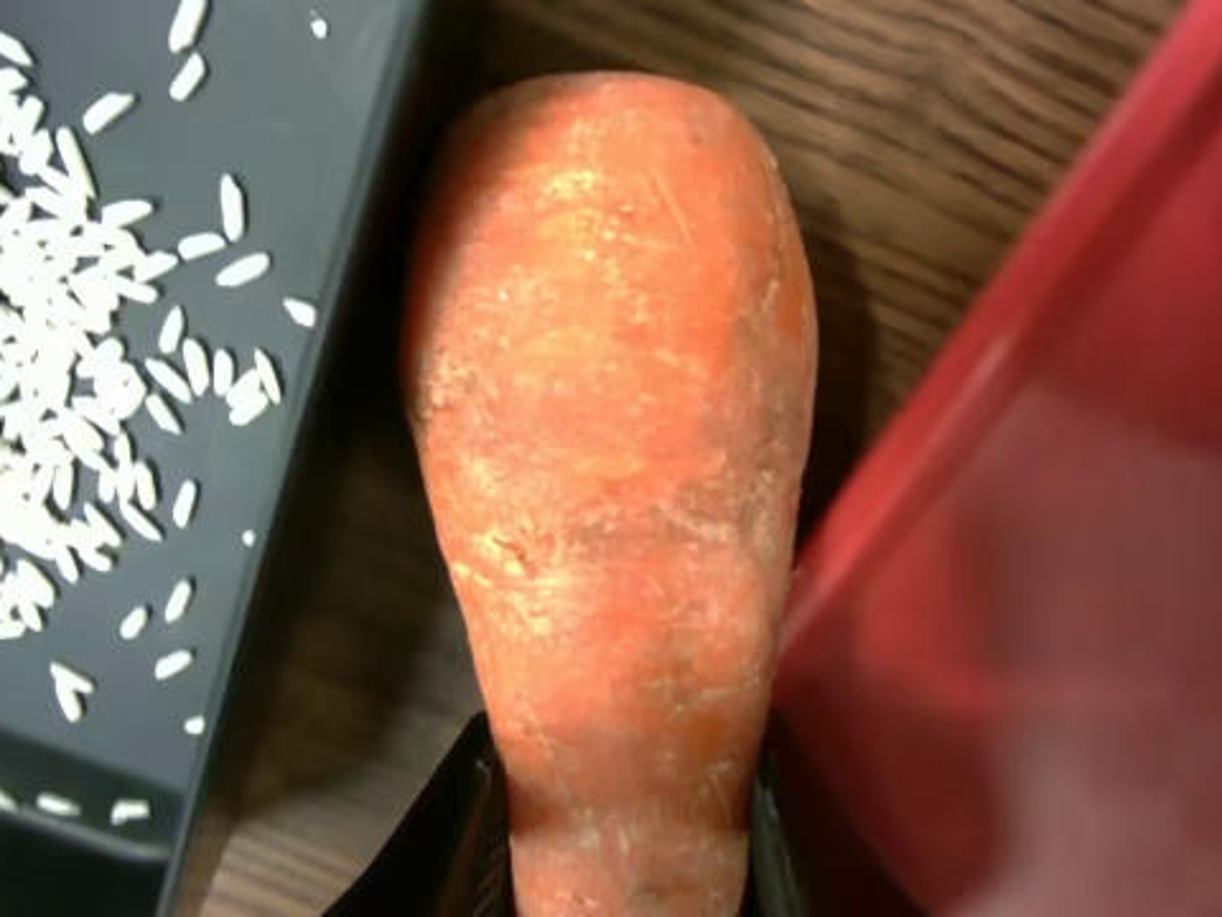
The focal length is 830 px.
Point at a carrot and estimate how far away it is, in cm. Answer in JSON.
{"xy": [612, 340], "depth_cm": 7.0}
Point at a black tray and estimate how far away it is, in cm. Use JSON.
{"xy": [306, 115], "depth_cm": 9.0}
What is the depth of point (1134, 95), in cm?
8.5
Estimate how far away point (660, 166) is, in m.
0.069
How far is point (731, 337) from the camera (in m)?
0.071
